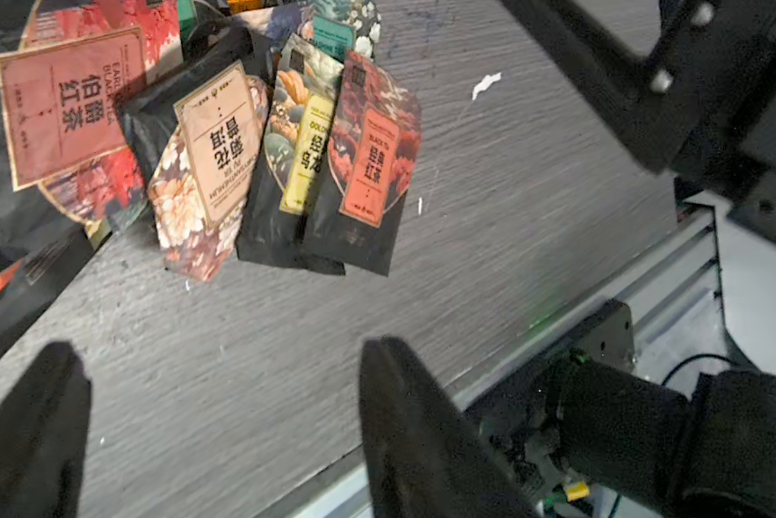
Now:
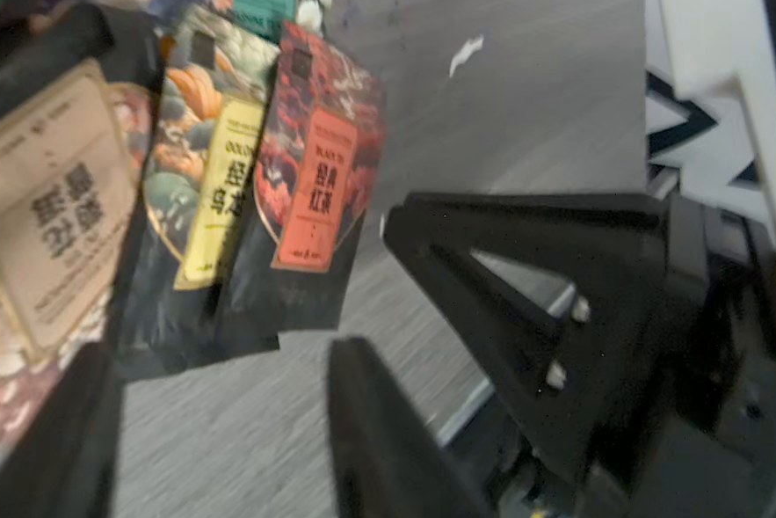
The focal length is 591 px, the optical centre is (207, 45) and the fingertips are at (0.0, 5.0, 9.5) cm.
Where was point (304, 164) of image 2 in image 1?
[361, 145]
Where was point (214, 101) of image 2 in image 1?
[304, 94]
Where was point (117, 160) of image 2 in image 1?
[251, 120]
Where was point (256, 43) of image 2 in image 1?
[328, 61]
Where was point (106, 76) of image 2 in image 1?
[246, 70]
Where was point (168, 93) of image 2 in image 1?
[277, 85]
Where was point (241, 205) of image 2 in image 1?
[319, 165]
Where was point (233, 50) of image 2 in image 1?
[314, 64]
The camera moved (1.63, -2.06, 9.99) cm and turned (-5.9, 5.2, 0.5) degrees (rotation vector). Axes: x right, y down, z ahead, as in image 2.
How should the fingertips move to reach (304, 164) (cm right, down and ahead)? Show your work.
Match in image 1: (361, 145)
Lens distortion: small
With the camera's turn undone = (361, 145) rotated by (5.9, -5.2, -0.5) degrees = (304, 81)
Shift in y = 81 - 164 = -83 px
Pixels from centre = 81 - 45 = 36 px
Depth = (focal length * move down - pixels from centre * move ahead) / shift = (591 * (-2.06) - 36 * 9.99) / (-83) = (-1217.46 - 359.64) / (-83) = -1577.1 / (-83) = 19.0 cm
Right of the camera ~ 3.1 cm
Down from the camera ~ 3.6 cm
From the fingertips = (right, down, depth) - fingertips = (3.1, 3.6, 19.0) - (0.0, 5.0, 9.5) = (3.1, -1.4, 9.5) cm
Between the fingers? no
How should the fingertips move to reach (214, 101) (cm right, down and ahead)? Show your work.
Match in image 1: (304, 94)
Lens distortion: small
With the camera's turn undone = (304, 94) rotated by (5.9, -5.2, -0.5) degrees = (249, 32)
Shift in y = 32 - 101 = -69 px
Pixels from centre = 32 - 45 = -13 px
Depth = (focal length * move down - pixels from centre * move ahead) / shift = (591 * (-2.06) - (-13) * 9.99) / (-69) = (-1217.46 - (-129.87)) / (-69) = -1087.59 / (-69) = 15.8 cm
Right of the camera = (x - centre x) * depth / focal length = (214 - 207) * 15.8 / 591 = 0.2 cm
Down from the camera = (y - centre y) * depth / focal length = (101 - 45) * 15.8 / 591 = 1.5 cm
From the fingertips = (right, down, depth) - fingertips = (0.2, 1.5, 15.8) - (0.0, 5.0, 9.5) = (0.2, -3.5, 6.3) cm
Between the fingers? no
